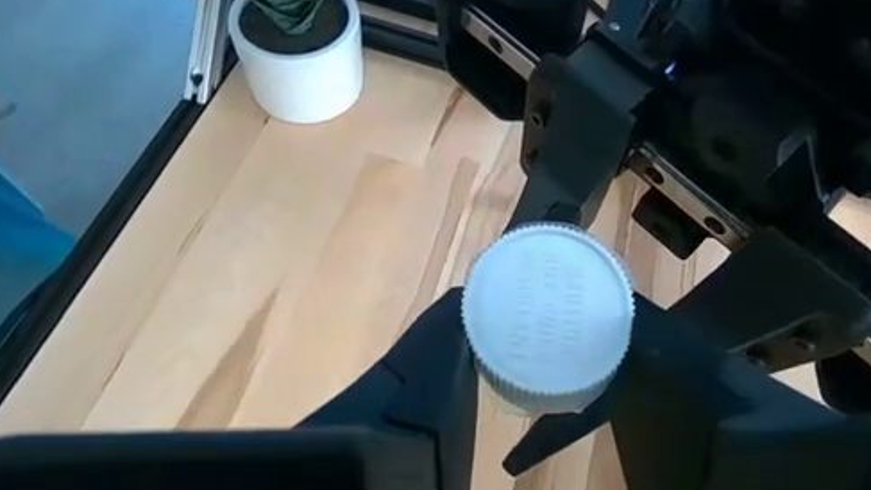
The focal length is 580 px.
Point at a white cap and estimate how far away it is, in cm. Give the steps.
Position in the image: (549, 313)
Edges: (548, 222), (548, 413)
Size in the image = 413 − 222 = 191 px
Physical size ≈ 2.9 cm
Distance from the camera = focal length × physical size / size in the image = 580 × 2.9 / 191 = 8.8 cm
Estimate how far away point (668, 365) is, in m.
0.07
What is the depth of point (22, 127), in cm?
135.2
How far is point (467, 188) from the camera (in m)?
0.47
